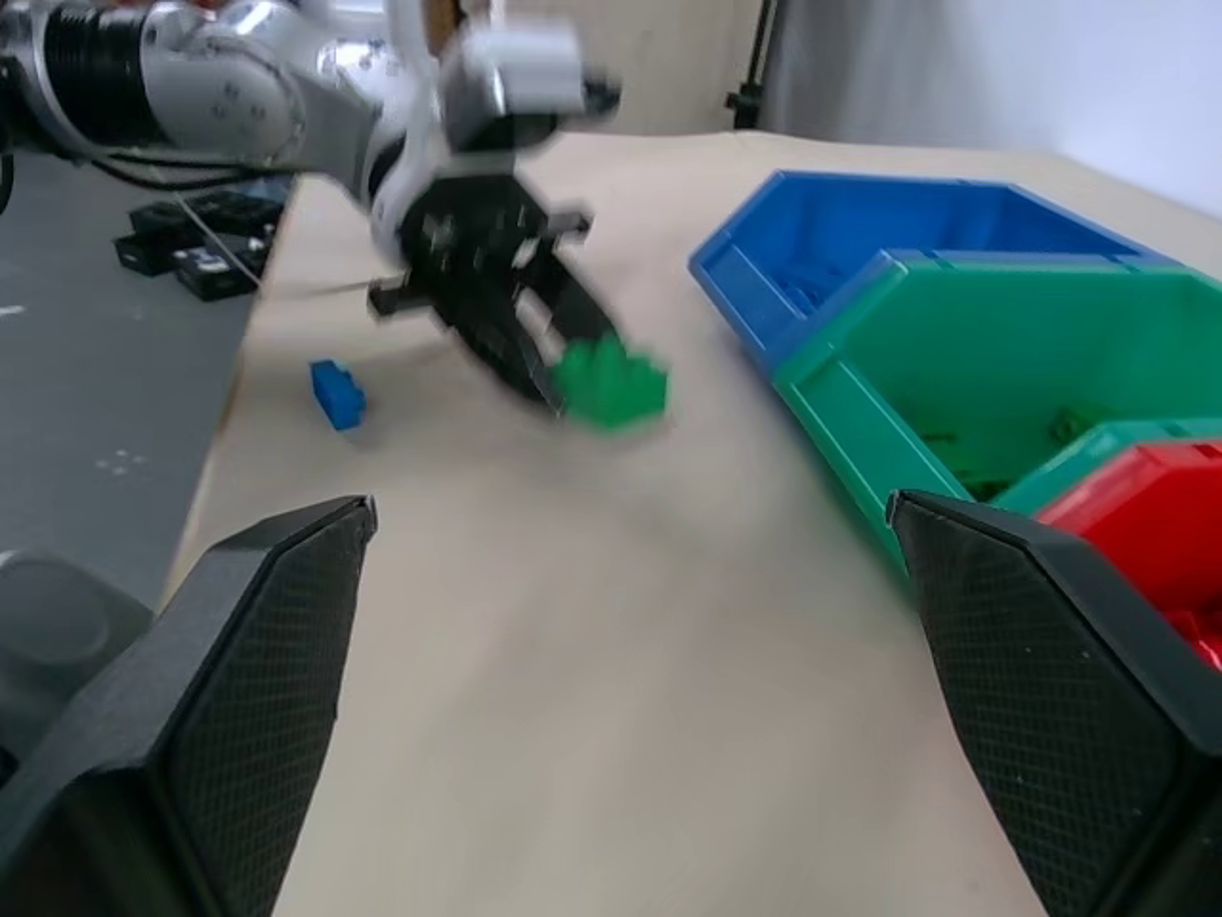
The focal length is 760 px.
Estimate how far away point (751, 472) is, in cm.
29.3
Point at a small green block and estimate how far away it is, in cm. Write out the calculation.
Location: (613, 386)
Endpoints: (563, 357), (656, 415)
Span in pixels = sqrt((656 - 563)^2 + (415 - 357)^2) = 110 px
Physical span: about 4.0 cm
Distance from the camera = focal length * physical span / span in pixels = 760 * 4.0 / 110 = 27.6 cm
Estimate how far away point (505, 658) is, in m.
0.213
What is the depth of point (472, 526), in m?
0.258
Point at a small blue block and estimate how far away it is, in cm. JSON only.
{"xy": [337, 392], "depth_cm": 29.2}
